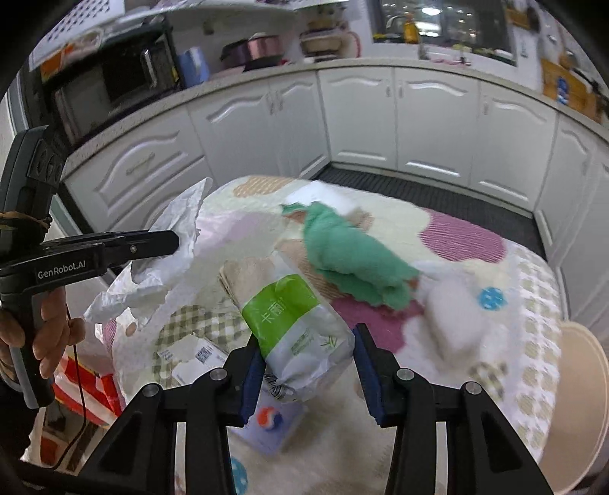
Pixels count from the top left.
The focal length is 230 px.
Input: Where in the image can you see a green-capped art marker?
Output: I can't see the green-capped art marker here.
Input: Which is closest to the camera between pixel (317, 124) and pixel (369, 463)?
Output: Pixel (369, 463)
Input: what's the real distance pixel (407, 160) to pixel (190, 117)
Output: 1.157 meters
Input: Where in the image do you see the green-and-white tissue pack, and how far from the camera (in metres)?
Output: (297, 327), 0.101 meters
